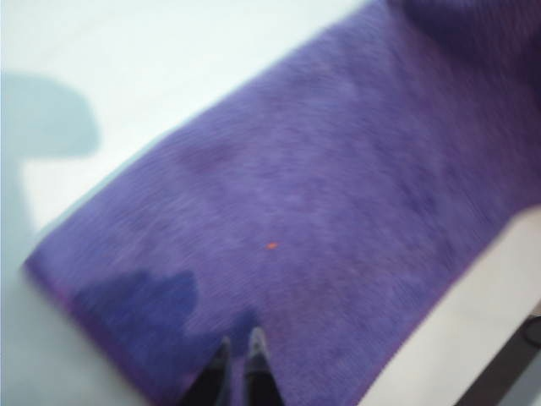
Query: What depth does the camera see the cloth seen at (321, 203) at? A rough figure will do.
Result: The estimated depth of the cloth seen at (321, 203) from the camera is 18 centimeters.
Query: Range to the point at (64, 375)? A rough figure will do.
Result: The depth at the point at (64, 375) is 14 centimeters.
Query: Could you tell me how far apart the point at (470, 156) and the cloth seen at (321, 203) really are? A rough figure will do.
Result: Going straight from the point at (470, 156) to the cloth seen at (321, 203) covers 10 centimeters.
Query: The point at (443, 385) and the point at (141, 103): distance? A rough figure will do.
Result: The straight-line distance between the point at (443, 385) and the point at (141, 103) is 22 centimeters.
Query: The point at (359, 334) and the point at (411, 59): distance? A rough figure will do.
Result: A string stretched from the point at (359, 334) to the point at (411, 59) would measure 15 centimeters.
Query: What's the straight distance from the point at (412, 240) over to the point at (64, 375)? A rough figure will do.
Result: The 3D distance between the point at (412, 240) and the point at (64, 375) comes to 17 centimeters.
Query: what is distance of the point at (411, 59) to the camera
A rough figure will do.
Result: The point at (411, 59) appears at a camera distance of 20 centimeters.
